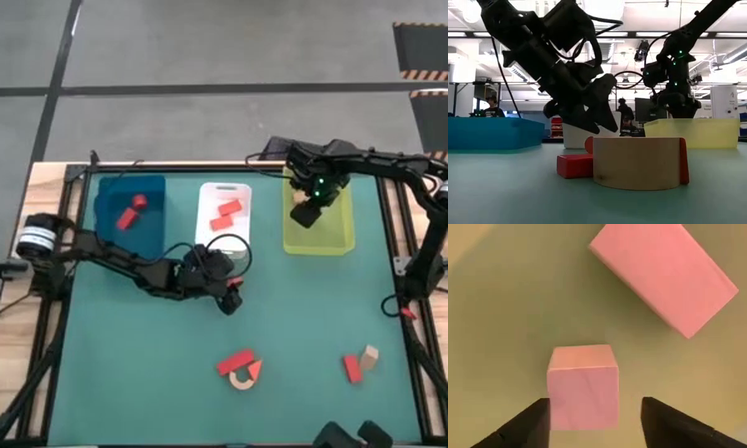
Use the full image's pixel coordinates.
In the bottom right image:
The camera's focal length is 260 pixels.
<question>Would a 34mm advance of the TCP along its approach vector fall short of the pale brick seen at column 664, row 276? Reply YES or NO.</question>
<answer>NO.</answer>
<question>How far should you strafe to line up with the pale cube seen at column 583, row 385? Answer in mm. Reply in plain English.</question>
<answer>Measured sideways from the fingers, the position of the pale cube seen at column 583, row 385 is 8mm to the left.</answer>
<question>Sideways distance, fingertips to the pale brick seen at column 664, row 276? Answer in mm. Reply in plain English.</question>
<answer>To line the gripper up with the pale brick seen at column 664, row 276, it needs to move 26mm to the right.</answer>
